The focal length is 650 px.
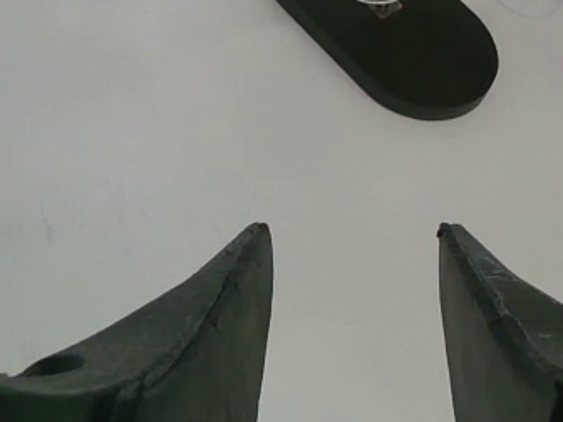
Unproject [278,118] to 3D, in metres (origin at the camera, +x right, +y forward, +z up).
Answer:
(-0.001, 0.462, 0.066)

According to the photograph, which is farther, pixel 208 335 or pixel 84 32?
pixel 84 32

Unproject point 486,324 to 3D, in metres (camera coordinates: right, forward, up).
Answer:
(0.029, 0.089, -0.016)

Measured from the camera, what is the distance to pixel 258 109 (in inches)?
18.28

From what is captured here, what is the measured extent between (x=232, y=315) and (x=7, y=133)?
1.239 feet

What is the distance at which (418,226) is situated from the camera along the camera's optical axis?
437 mm

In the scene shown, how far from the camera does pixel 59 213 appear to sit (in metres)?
0.417

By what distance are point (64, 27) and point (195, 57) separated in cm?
9.4

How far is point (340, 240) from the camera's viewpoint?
16.83 inches

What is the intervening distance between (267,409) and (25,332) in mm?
140

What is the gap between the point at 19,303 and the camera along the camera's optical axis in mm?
392

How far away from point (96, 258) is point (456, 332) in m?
0.321

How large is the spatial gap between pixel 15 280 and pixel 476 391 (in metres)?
0.349

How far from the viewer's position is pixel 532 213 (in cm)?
45.1

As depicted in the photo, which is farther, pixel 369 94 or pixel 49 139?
pixel 369 94

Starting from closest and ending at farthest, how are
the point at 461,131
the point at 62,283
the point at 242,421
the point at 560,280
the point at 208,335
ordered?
the point at 208,335, the point at 242,421, the point at 62,283, the point at 560,280, the point at 461,131

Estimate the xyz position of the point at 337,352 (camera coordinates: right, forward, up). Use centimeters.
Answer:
(3.5, 39.6, -8.4)

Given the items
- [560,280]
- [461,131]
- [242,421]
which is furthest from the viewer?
[461,131]

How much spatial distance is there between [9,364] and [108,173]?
0.124 metres

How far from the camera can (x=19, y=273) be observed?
1.309 ft

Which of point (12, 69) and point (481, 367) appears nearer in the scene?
point (481, 367)

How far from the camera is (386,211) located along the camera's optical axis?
1.441 feet

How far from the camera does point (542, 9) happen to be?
0.539 m
